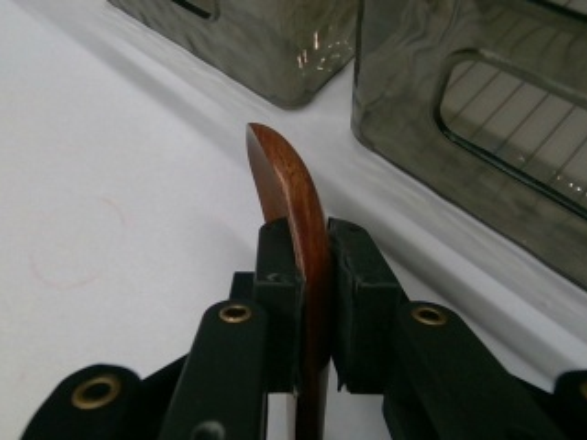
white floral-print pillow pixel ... no white floral-print pillow in this image
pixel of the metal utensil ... metal utensil not visible
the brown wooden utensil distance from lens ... 8.8 cm
